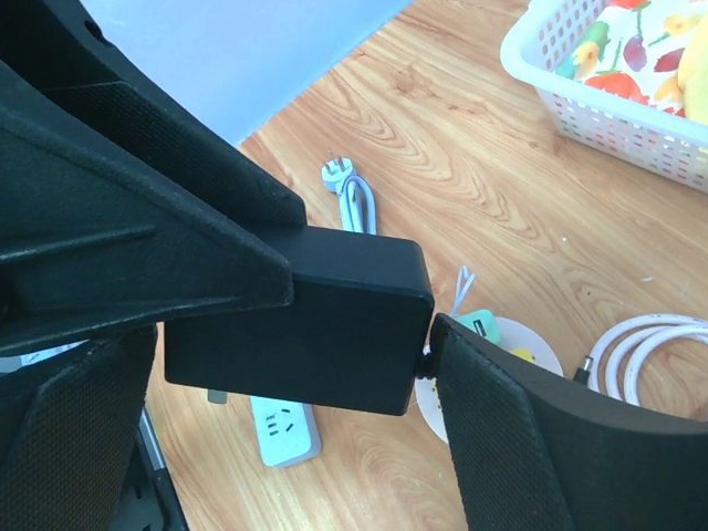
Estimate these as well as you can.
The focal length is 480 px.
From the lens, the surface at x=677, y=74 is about 0.399 metres away.
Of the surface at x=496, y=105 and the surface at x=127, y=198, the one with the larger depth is the surface at x=496, y=105.
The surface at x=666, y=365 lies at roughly 0.341 metres from the camera.
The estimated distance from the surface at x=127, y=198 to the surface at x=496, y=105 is 0.456 metres.
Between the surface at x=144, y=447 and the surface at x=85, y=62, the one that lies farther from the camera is the surface at x=144, y=447.
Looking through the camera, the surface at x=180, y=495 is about 0.406 metres away.
